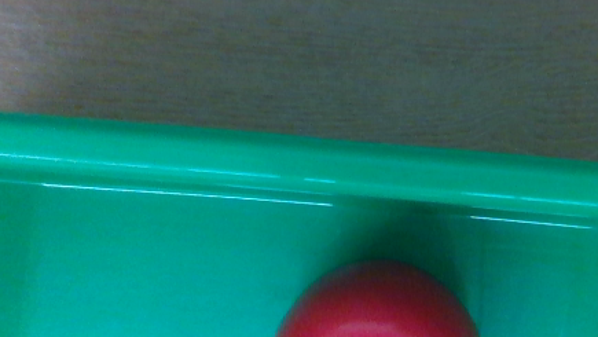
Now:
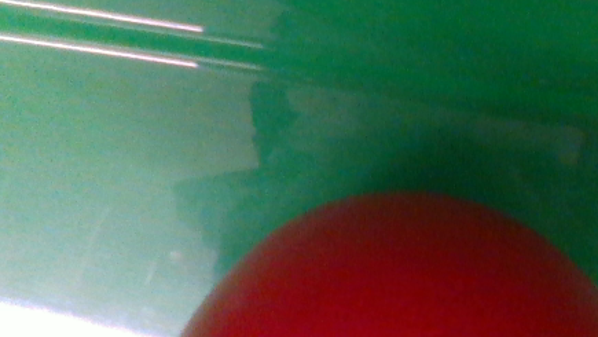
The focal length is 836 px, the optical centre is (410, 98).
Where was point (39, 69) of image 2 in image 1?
[202, 209]
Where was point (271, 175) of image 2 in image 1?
[316, 254]
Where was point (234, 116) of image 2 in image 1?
[296, 225]
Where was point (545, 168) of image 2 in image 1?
[450, 241]
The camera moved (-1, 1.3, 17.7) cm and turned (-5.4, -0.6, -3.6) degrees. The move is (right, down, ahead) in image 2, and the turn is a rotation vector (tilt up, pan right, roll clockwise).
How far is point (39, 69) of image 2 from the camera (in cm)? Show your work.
Same point in image 1: (202, 209)
Lens distortion: small
Corrected for the turn = (202, 209) rotated by (5.4, 0.6, 3.6) degrees = (209, 117)
Disparity in x = 209 - 39 = 170 px
Pixels from centre = 209 - 410 = -201 px
Depth = (focal length * move right - pixels from centre * move ahead) / disparity = (836 * (-1) - (-201) * 17.7) / 170 = (-836 - (-3557.7)) / 170 = 2721.7 / 170 = 16.0 cm
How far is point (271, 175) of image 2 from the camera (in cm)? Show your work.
Same point in image 1: (316, 254)
Lens distortion: small
Corrected for the turn = (316, 254) rotated by (5.4, 0.6, 3.6) degrees = (319, 168)
Disparity in x = 319 - 271 = 48 px
Pixels from centre = 319 - 410 = -91 px
Depth = (focal length * move right - pixels from centre * move ahead) / disparity = (836 * (-1) - (-91) * 17.7) / 48 = (-836 - (-1610.7)) / 48 = 774.7 / 48 = 16.1 cm
